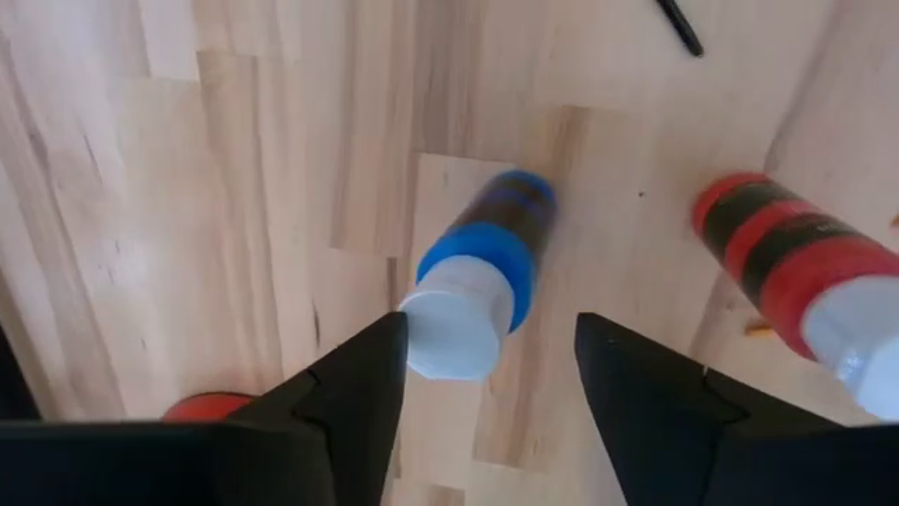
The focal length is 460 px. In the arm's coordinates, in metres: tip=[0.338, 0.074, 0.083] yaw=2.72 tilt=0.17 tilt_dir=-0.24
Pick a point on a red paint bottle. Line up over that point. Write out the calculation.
Red paint bottle: pixel (787, 279)
Where the gripper would land: (495, 336)
Offset right in the image ~ 0.077 m
Offset up in the image ~ 0.007 m
Image right, in the arm's axes = (cos(yaw), sin(yaw)) = (cos(2.72), sin(2.72)) = (-0.912, 0.409)
Image up, in the arm's axes = (-sin(yaw), cos(yaw)) = (-0.409, -0.912)
Move = offset right * image right + offset up * image up = 0.077 * (-0.912, 0.409) + 0.007 * (-0.409, -0.912) = (-0.073, 0.025) m
New position = tip + move = (0.338, 0.074) + (-0.073, 0.025) = (0.265, 0.099) m
Length of the move = sqrt((-0.073)**2 + 0.025**2) = 0.077 m
Already lined up (within 0.02 m)? 0.077 >= 0.02, so no
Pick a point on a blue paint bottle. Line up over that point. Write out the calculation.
Blue paint bottle: pixel (475, 279)
Where the gripper would land: (495, 336)
Offset right in the image ~ -0.005 m
Offset up in the image ~ 0.013 m
Image right, in the arm's axes = (cos(yaw), sin(yaw)) = (cos(2.72), sin(2.72)) = (-0.912, 0.409)
Image up, in the arm's axes = (-sin(yaw), cos(yaw)) = (-0.409, -0.912)
Move = offset right * image right + offset up * image up = -0.005 * (-0.912, 0.409) + 0.013 * (-0.409, -0.912) = (-0.001, -0.014) m
New position = tip + move = (0.338, 0.074) + (-0.001, -0.014) = (0.337, 0.060) m
Length of the move = sqrt((-0.001)**2 + (-0.014)**2) = 0.014 m
Already lined up (within 0.02 m)? 0.014 < 0.02, so yes
